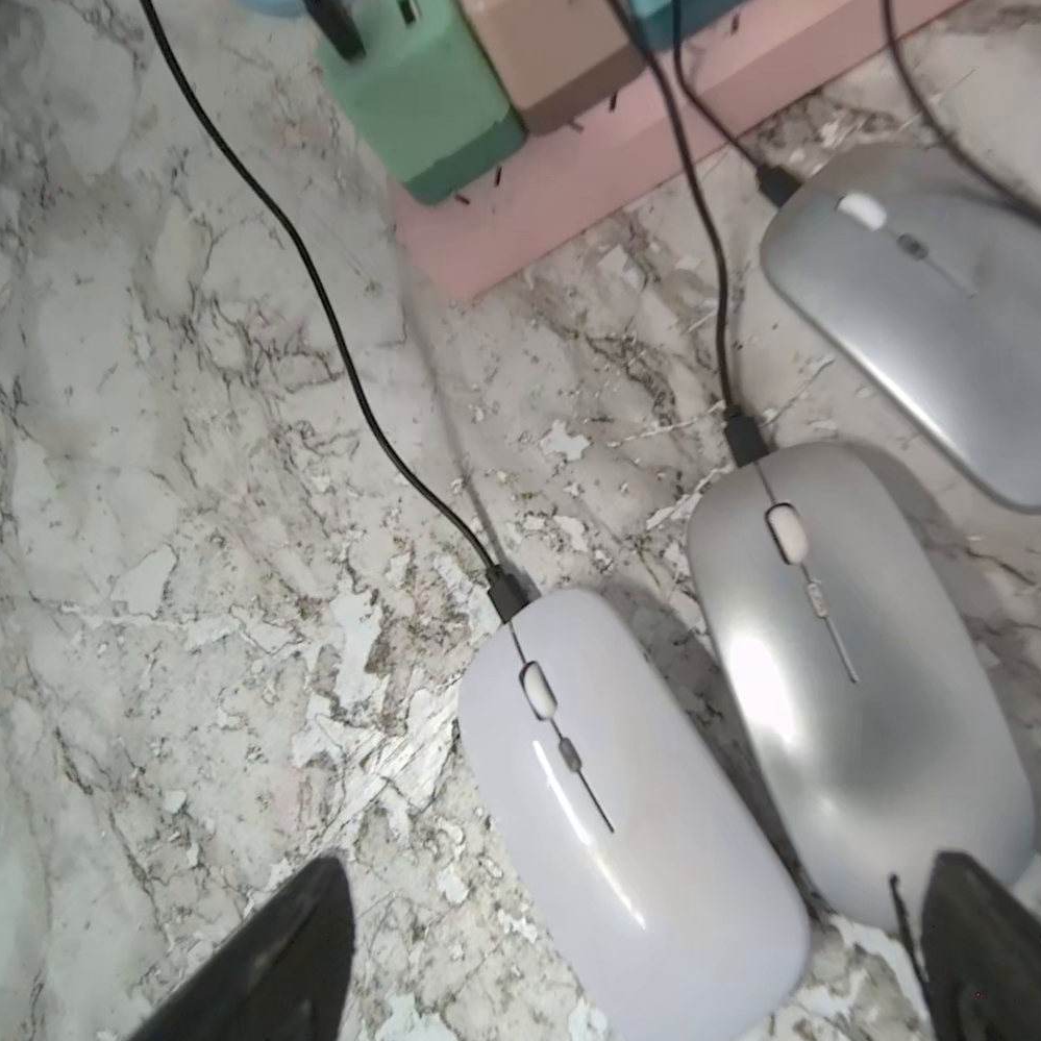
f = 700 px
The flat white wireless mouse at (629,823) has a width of 55 millimetres.
